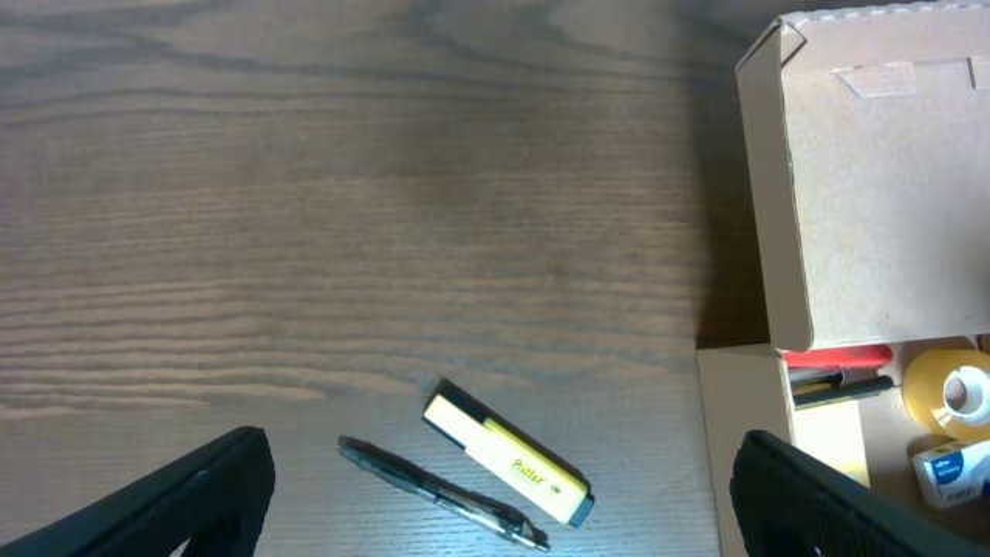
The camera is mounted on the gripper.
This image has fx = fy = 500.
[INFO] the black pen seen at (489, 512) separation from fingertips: 9.4 inches
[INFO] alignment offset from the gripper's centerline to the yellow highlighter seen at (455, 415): 1.0 inches left, then 5.3 inches down
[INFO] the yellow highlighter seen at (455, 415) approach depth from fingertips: 6.5 inches
